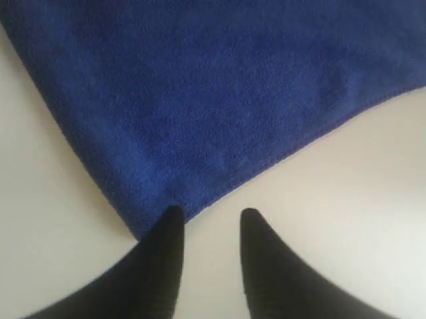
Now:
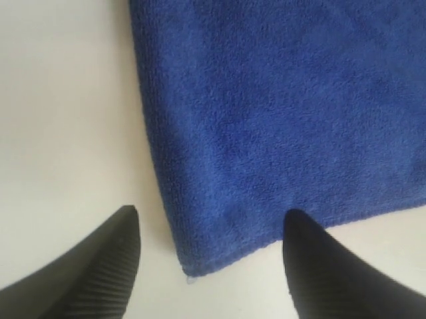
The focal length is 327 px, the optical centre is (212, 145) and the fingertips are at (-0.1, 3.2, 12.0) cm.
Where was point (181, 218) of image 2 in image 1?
[124, 206]
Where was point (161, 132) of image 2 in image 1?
[82, 144]
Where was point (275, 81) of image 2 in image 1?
[170, 69]
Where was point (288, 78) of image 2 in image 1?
[180, 63]
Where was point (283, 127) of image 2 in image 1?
[192, 104]
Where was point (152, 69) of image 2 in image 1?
[55, 97]
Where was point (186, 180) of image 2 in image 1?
[118, 174]
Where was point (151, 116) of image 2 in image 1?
[70, 134]
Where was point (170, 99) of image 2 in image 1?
[80, 115]
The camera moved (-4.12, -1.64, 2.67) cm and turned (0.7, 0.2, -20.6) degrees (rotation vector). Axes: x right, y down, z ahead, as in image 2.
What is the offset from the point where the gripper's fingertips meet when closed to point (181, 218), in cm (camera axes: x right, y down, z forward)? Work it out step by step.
Same point in image 1: (124, 206)
Lens distortion: small
Corrected for the turn = (124, 206) rotated by (-0.7, -0.2, 20.6) degrees = (106, 175)
Parallax in x = 106 - 181 = -75 px
Pixels from centre = 106 - 212 = -106 px
Depth = (focal length × move right - pixels from centre × move ahead) / parallax = (327 × (-4.12) - (-106) × 2.67) / (-75) = (-1347.24 - (-283.02)) / (-75) = -1064.22 / (-75) = 14.2 cm
Right of the camera = (x - centre x) × depth / focal length = (181 - 212) × 14.2 / 327 = -1.3 cm
Down from the camera = (y - centre y) × depth / focal length = (218 - 145) × 14.2 / 327 = 3.2 cm
Offset = (right, down, depth) - fingertips = (-1.3, 3.2, 14.2) - (-0.1, 3.2, 12.0) = (-1.2, 0.0, 2.2) cm
Is that point where the fingertips would close? no
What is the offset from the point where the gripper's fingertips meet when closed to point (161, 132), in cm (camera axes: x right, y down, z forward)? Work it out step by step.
Same point in image 1: (82, 144)
Lens distortion: small
Corrected for the turn = (82, 144) rotated by (-0.7, -0.2, 20.6) degrees = (89, 102)
Parallax in x = 89 - 161 = -72 px
Pixels from centre = 89 - 212 = -123 px
Depth = (focal length × move right - pixels from centre × move ahead) / parallax = (327 × (-4.12) - (-123) × 2.67) / (-72) = (-1347.24 - (-328.41)) / (-72) = -1018.83 / (-72) = 14.2 cm
Right of the camera = (x - centre x) × depth / focal length = (161 - 212) × 14.2 / 327 = -2.2 cm
Down from the camera = (y - centre y) × depth / focal length = (132 - 145) × 14.2 / 327 = -0.6 cm
Offset = (right, down, depth) - fingertips = (-2.2, -0.6, 14.2) - (-0.1, 3.2, 12.0) = (-2.1, -3.8, 2.2) cm
Is that point where the fingertips would close? no
